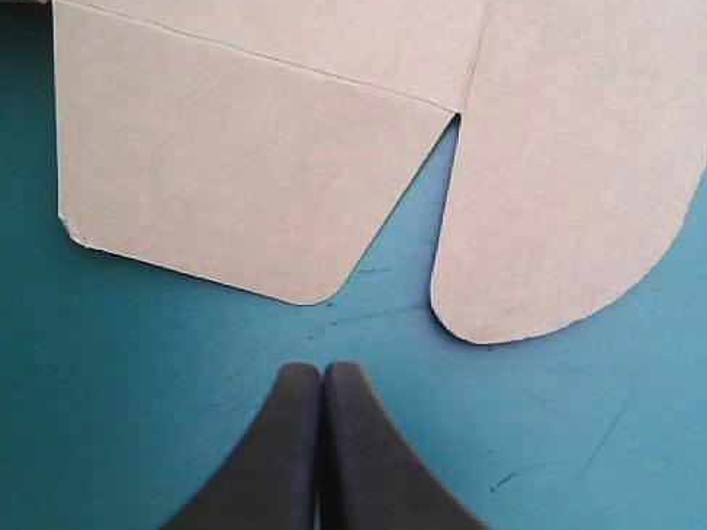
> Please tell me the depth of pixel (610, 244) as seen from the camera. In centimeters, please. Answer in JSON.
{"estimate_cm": 29.9}
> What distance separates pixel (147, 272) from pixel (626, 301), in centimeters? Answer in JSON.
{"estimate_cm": 19.7}
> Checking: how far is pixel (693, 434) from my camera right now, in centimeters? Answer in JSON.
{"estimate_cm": 28.9}
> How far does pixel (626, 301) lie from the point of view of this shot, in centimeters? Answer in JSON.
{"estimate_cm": 29.7}
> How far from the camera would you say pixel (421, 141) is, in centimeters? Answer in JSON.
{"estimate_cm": 29.6}
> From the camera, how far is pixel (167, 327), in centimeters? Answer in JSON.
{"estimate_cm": 29.8}
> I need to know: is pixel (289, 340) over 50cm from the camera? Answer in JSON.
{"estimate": false}
